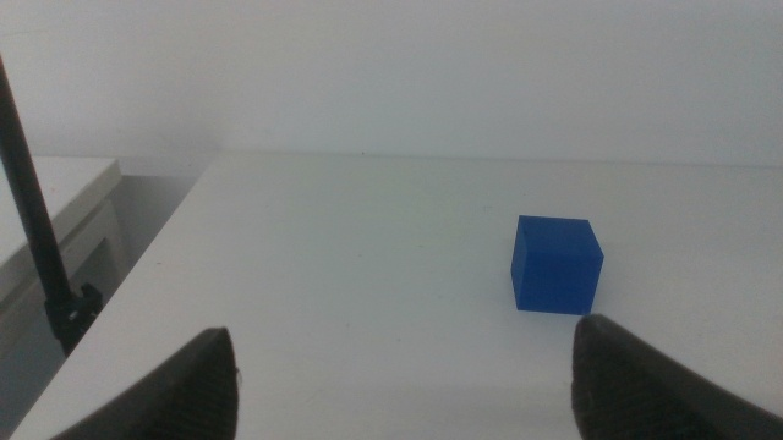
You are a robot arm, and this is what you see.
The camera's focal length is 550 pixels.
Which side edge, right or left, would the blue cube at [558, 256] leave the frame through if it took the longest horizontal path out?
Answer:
left
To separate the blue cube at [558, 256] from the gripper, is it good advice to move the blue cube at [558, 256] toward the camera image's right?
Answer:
yes
